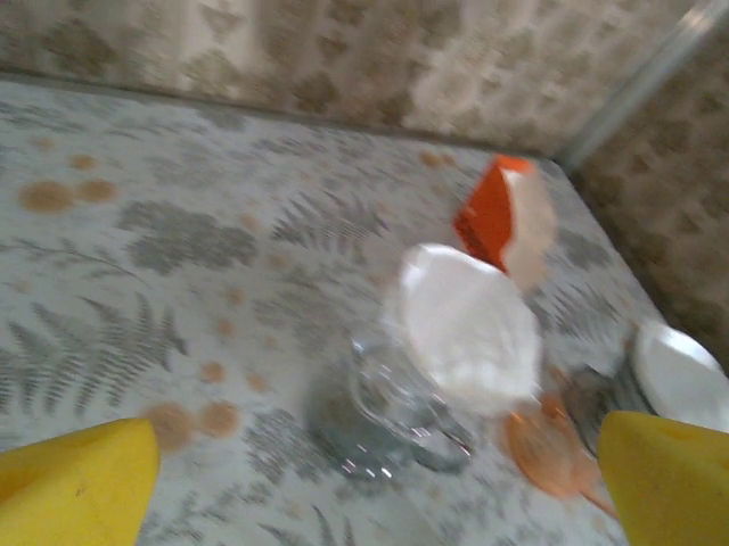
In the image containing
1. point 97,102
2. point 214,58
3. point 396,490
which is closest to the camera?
point 396,490

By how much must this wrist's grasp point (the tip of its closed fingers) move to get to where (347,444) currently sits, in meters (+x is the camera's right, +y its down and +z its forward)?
(-0.018, 0.097, 0.247)

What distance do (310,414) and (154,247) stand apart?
0.696ft

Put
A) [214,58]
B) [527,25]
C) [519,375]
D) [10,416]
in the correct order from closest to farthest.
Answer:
[519,375] < [10,416] < [214,58] < [527,25]

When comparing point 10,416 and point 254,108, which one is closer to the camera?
point 10,416

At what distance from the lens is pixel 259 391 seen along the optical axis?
37.8cm

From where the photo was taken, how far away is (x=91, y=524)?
0.242ft

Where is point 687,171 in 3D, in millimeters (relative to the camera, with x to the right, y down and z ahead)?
(538, -173, 740)

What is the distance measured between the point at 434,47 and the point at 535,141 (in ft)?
1.154

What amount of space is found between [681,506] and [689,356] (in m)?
0.353

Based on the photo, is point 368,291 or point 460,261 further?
point 368,291

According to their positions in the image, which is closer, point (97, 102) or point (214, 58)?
point (97, 102)

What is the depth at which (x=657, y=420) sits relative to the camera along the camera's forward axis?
0.084 m

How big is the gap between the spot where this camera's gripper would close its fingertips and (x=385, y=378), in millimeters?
227

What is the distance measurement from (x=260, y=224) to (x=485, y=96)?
1.535ft

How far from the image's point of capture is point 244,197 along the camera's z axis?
494 mm

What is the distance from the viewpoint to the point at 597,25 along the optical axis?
0.679 meters

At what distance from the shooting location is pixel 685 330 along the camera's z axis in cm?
75.1

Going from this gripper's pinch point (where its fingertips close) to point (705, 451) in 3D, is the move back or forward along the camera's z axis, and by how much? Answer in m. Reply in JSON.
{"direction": "back", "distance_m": 0.023}

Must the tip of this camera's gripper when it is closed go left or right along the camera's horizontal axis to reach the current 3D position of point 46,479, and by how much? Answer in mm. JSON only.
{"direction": "left", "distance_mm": 51}

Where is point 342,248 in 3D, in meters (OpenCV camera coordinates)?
(-0.030, -0.029, 0.512)

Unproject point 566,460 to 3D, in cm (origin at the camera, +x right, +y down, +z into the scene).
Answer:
(21.1, 19.8, 46.8)

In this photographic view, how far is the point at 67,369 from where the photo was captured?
1.074ft

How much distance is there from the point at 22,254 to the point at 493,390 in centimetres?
38.2

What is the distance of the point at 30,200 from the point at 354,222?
0.323m

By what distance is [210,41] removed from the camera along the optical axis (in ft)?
1.706

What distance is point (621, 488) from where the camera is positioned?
0.085 m
